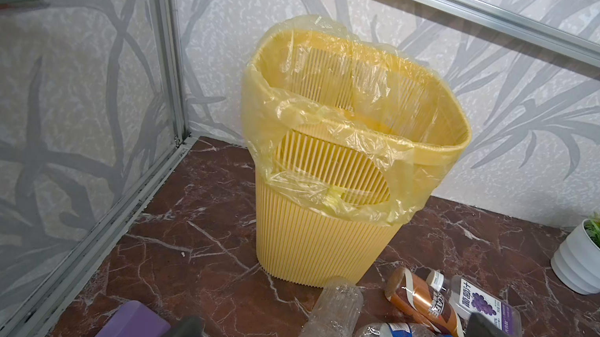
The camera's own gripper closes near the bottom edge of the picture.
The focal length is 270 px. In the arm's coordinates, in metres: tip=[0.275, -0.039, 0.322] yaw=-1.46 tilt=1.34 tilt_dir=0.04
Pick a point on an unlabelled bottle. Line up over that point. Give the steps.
Unlabelled bottle: at (324, 336)
Spot straight below the gripper: below the picture
Gap right in the picture ≈ 0.063 m
Gap up in the picture ≈ 0.098 m
Picture right, in the arm's axes = (cos(yaw), sin(yaw)) = (cos(-1.46), sin(-1.46)) = (0.111, -0.994)
Picture up, in the arm's axes = (-sin(yaw), cos(yaw)) = (0.994, 0.111)
Move = gap right · picture right + gap up · picture up = 0.063 · (0.111, -0.994) + 0.098 · (0.994, 0.111) = (0.104, -0.052) m
Target = tip + move = (0.275, -0.039) + (0.104, -0.052) = (0.379, -0.091) m
Distance to move = √(0.104² + (-0.052)²) = 0.116 m
Lined up before the move (within 0.02 m)? 0.116 ≥ 0.02, so no
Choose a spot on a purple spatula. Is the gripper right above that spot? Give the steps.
Purple spatula: at (120, 336)
Spot straight below the gripper: below the picture
Gap right in the picture ≈ -0.178 m
Gap up in the picture ≈ 0.092 m
Picture right, in the arm's axes = (cos(yaw), sin(yaw)) = (cos(-1.46), sin(-1.46)) = (0.111, -0.994)
Picture up, in the arm's axes = (-sin(yaw), cos(yaw)) = (0.994, 0.111)
Move = gap right · picture right + gap up · picture up = -0.178 · (0.111, -0.994) + 0.092 · (0.994, 0.111) = (0.072, 0.187) m
Target = tip + move = (0.275, -0.039) + (0.072, 0.187) = (0.347, 0.148) m
Distance to move = √(0.072² + 0.187²) = 0.200 m
Lined up (within 0.02 m)? 0.200 ≥ 0.02, so no
